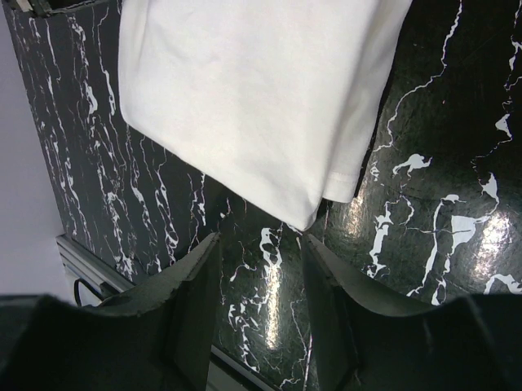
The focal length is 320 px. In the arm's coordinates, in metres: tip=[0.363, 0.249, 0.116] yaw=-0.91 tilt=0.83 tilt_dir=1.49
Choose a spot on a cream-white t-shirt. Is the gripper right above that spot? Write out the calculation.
Cream-white t-shirt: pixel (262, 91)
Where the gripper would land: (348, 190)
Error right in the image ≈ -0.057 m
Error up in the image ≈ 0.065 m
Image right, in the arm's axes = (cos(yaw), sin(yaw)) = (cos(-0.91), sin(-0.91)) = (0.614, -0.790)
Image up, in the arm's axes = (-sin(yaw), cos(yaw)) = (0.790, 0.614)
Move = error right × image right + error up × image up = -0.057 × (0.614, -0.790) + 0.065 × (0.790, 0.614) = (0.016, 0.085) m
Goal = tip + move = (0.363, 0.249) + (0.016, 0.085) = (0.379, 0.334) m
Distance to move = √(0.016² + 0.085²) = 0.086 m
Lined up (within 0.02 m)? 0.086 ≥ 0.02, so no
